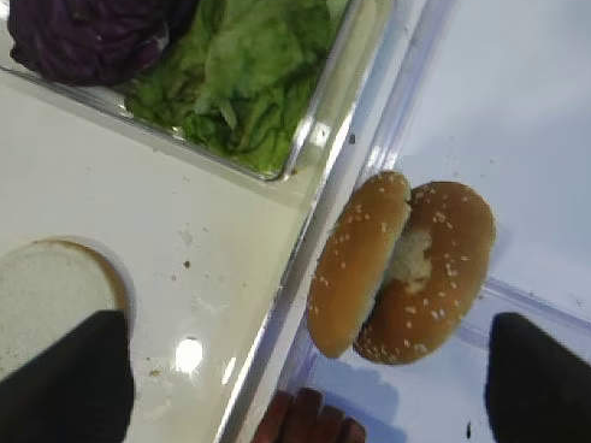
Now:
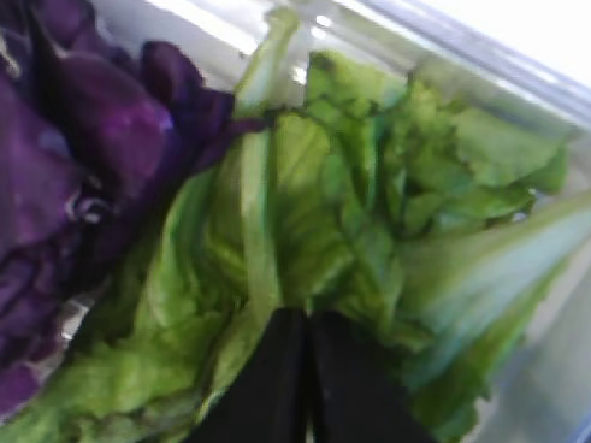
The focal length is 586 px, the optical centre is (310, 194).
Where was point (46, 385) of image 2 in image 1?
[159, 59]
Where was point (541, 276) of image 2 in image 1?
[341, 9]
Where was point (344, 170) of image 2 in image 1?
out of view
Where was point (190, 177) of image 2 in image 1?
out of view
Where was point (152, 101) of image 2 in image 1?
out of view
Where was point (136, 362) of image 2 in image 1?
[193, 49]
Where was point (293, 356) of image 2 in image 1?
on the gripper
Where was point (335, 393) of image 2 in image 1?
on the gripper
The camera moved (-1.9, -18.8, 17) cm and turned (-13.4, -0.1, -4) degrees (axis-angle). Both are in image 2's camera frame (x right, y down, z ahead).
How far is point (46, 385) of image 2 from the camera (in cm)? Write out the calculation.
Same point in image 1: (159, 59)
Lens distortion: small
Without the rotation = (159, 59) rotated by (13.4, 0.1, 4) degrees = (162, -108)
Shift in y = -108 − 385 = -493 px
Pixels from centre = -108 − 194 = -302 px
Depth = (focal length × move down − pixels from centre × move ahead) ÷ shift = (586 × (-18.8) − (-302) × 17) ÷ (-493) = (-11016.8 − (-5134)) ÷ (-493) = -5882.8 ÷ (-493) = 11.9 cm
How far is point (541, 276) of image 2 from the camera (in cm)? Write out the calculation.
Same point in image 1: (341, 9)
Lens distortion: small
Without the rotation = (341, 9) rotated by (13.4, 0.1, 4) degrees = (365, -154)
Shift in y = -154 − 276 = -430 px
Pixels from centre = -154 − 194 = -348 px
Depth = (focal length × move down − pixels from centre × move ahead) ÷ shift = (586 × (-18.8) − (-348) × 17) ÷ (-430) = (-11016.8 − (-5916)) ÷ (-430) = -5100.8 ÷ (-430) = 11.9 cm
